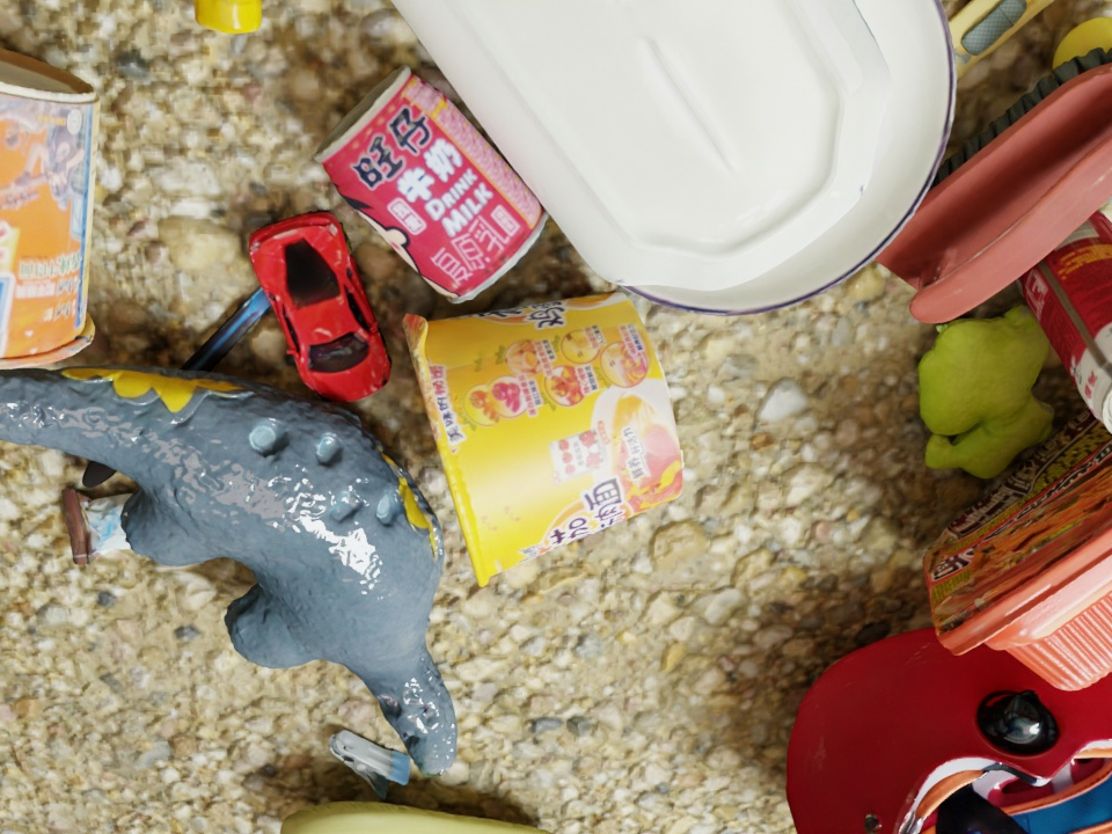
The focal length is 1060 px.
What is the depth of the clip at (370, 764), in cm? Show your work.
Edges: (345, 729), (403, 785)
Actual span ≈ 5.2 cm
Span in pixels = √((403 − 345)² + (785 − 729)²) = 81 px
Distance from the camera = focal length × actual span / span in pixels = 1060 × 5.2 / 81 = 68.0 cm
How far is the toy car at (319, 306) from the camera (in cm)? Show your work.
Edges: (286, 219), (354, 401)
Actual span ≈ 9.8 cm
Span in pixels = √((354 − 286)² + (401 − 219)²) = 194 px
Distance from the camera = focal length × actual span / span in pixels = 1060 × 9.8 / 194 = 53.5 cm
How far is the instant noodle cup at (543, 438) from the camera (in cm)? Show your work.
Edges: (405, 317), (486, 585)
Actual span ≈ 13.9 cm
Span in pixels = √((486 − 405)² + (585 − 317)²) = 280 px
Distance from the camera = focal length × actual span / span in pixels = 1060 × 13.9 / 280 = 52.6 cm
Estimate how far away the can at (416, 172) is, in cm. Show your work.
Edges: (356, 105), (513, 266)
Actual span ≈ 10.5 cm
Span in pixels = √((513 − 356)² + (266 − 105)²) = 225 px
Distance from the camera = focal length × actual span / span in pixels = 1060 × 10.5 / 225 = 49.5 cm
